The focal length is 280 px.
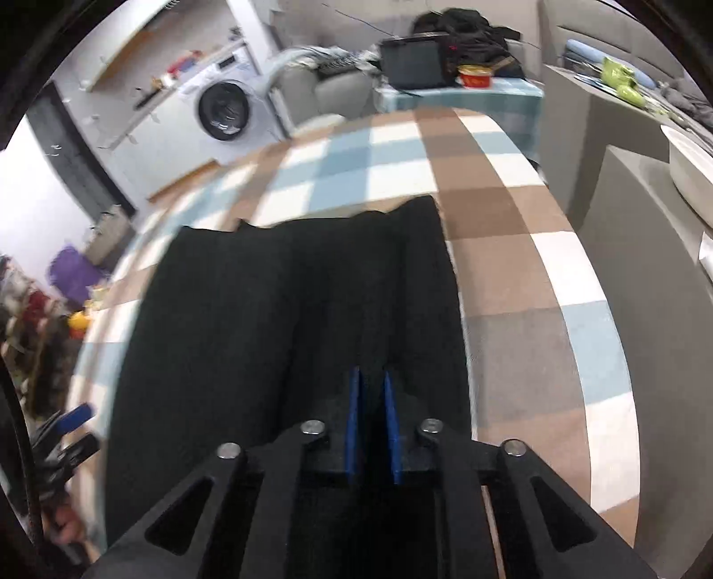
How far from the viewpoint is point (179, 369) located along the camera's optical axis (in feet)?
0.519

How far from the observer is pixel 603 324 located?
0.119 meters

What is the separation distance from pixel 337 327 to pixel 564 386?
0.436ft

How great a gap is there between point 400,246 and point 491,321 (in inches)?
3.06

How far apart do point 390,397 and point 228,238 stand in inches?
7.98

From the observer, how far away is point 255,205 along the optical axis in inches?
11.36

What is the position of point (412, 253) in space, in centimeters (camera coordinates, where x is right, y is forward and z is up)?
(2.8, 17.1, 3.4)

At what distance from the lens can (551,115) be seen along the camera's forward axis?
553mm

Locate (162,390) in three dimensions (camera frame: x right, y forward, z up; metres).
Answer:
(-0.151, 0.151, -0.062)

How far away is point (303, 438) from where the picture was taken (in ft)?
0.232

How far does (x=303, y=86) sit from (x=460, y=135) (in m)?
1.587

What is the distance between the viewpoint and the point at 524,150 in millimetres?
809

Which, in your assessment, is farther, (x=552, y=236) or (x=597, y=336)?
(x=552, y=236)

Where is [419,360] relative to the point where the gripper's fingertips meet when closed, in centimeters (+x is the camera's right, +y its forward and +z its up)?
(2.4, 0.5, 0.9)

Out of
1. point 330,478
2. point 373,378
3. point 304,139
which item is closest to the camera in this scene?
point 330,478

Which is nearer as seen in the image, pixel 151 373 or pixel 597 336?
pixel 597 336

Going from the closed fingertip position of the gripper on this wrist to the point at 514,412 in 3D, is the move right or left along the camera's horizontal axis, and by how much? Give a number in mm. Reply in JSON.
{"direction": "right", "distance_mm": 70}

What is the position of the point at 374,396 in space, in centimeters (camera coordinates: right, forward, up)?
(0.3, 12.9, -4.4)

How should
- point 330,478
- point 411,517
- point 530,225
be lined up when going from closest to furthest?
1. point 330,478
2. point 411,517
3. point 530,225

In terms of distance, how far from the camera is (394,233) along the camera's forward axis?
0.619ft

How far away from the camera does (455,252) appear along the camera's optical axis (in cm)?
17.6

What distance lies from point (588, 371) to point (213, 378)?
22.3 cm

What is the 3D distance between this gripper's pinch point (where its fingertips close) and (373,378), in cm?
0.5

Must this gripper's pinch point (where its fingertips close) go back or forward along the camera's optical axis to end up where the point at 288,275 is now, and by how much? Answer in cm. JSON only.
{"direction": "forward", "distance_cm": 4.9}

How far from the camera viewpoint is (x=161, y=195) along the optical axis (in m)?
2.236

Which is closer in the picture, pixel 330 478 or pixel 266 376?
pixel 330 478

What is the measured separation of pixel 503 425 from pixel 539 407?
0.021m
